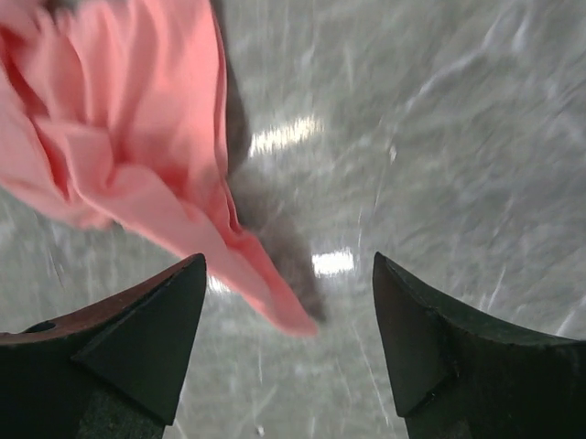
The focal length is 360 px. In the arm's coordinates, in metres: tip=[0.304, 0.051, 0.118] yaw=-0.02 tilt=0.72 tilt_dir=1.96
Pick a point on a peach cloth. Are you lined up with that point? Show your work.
Peach cloth: at (113, 86)
Going straight down, the gripper lands at: (346, 211)
Offset right in the image ≈ -0.163 m
Offset up in the image ≈ 0.086 m
Image right, in the arm's axes = (cos(yaw), sin(yaw)) = (cos(-0.02), sin(-0.02)) = (1.000, -0.020)
Image up, in the arm's axes = (-sin(yaw), cos(yaw)) = (0.020, 1.000)
Move = offset right × image right + offset up × image up = -0.163 × (1.000, -0.020) + 0.086 × (0.020, 1.000) = (-0.161, 0.089) m
Goal = tip + move = (0.304, 0.051) + (-0.161, 0.089) = (0.143, 0.140) m
Distance to move = √((-0.161)² + 0.089²) = 0.184 m
Lined up (within 0.02 m)? 0.184 ≥ 0.02, so no
